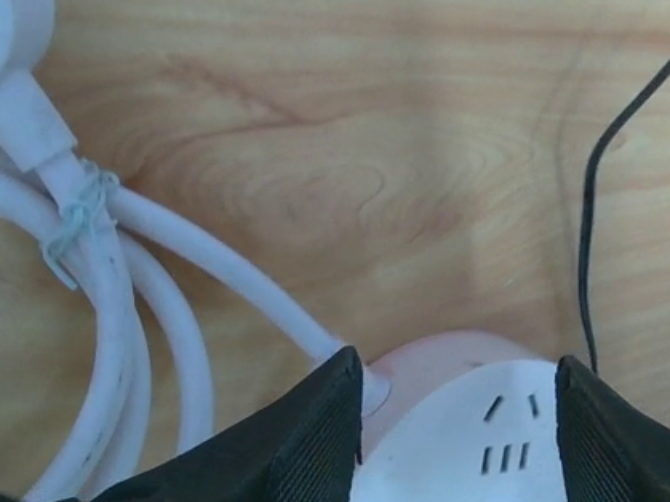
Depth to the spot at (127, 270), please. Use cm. Around 15.1 cm.
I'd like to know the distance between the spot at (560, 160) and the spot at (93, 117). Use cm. Around 12.8 cm.
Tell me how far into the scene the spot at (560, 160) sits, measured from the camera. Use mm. Around 204 mm.
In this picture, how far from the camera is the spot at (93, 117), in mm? Around 154 mm.
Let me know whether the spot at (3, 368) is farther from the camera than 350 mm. No.
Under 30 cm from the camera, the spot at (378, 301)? Yes.
